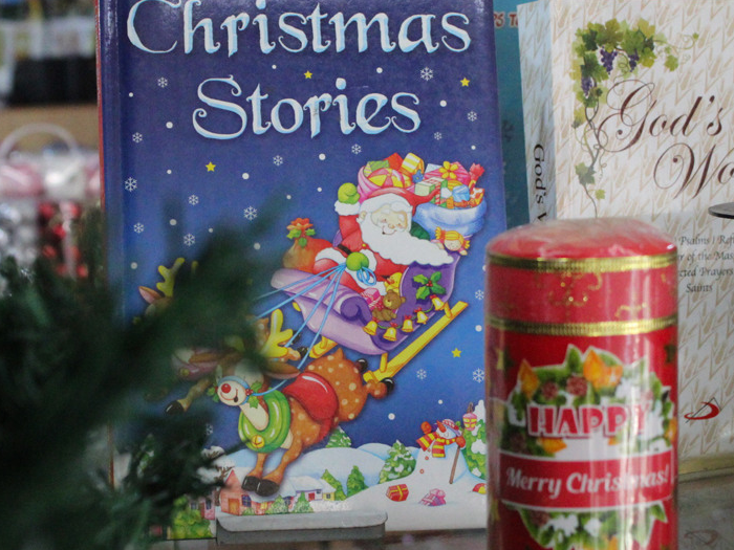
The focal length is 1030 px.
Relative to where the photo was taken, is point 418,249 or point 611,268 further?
point 418,249

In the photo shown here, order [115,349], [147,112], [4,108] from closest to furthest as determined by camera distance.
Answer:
[115,349], [147,112], [4,108]

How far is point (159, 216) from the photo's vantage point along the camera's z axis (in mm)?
665

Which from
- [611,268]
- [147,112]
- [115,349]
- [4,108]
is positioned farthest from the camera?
[4,108]

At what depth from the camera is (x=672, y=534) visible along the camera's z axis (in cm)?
55

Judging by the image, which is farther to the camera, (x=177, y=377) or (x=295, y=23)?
(x=295, y=23)

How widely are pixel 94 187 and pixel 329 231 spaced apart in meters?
1.99

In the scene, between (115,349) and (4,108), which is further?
(4,108)

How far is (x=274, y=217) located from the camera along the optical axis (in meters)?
0.26

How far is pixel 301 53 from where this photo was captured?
71cm

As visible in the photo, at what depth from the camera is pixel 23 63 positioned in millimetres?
3655

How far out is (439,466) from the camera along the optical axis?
697mm

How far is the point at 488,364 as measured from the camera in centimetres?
55

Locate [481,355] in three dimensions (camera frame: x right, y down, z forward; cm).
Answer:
(8, 6, 72)

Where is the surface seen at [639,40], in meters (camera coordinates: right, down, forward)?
(0.20, -0.18, 0.78)

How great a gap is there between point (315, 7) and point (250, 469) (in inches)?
12.7

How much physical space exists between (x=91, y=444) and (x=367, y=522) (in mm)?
465

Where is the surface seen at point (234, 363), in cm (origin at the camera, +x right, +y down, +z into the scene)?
(-4, 3, 29)

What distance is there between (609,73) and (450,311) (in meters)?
0.22

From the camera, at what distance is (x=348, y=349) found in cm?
70

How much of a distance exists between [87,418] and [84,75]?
12.4 ft

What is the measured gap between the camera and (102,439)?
0.81 feet

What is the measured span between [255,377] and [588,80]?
331 mm
